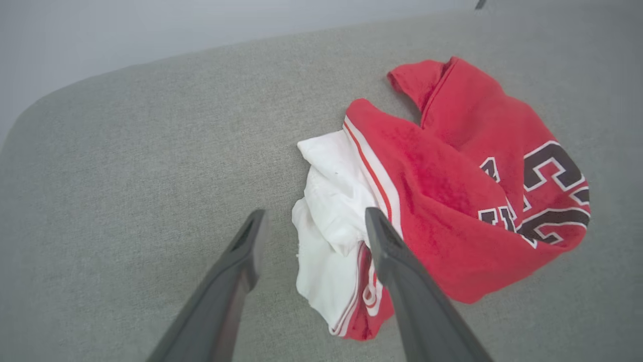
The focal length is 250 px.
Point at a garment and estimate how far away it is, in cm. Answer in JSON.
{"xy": [476, 181], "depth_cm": 19.0}
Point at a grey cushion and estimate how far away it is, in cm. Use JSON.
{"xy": [148, 154], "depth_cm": 26.8}
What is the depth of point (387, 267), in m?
0.077
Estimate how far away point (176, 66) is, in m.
0.331
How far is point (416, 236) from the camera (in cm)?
18.9
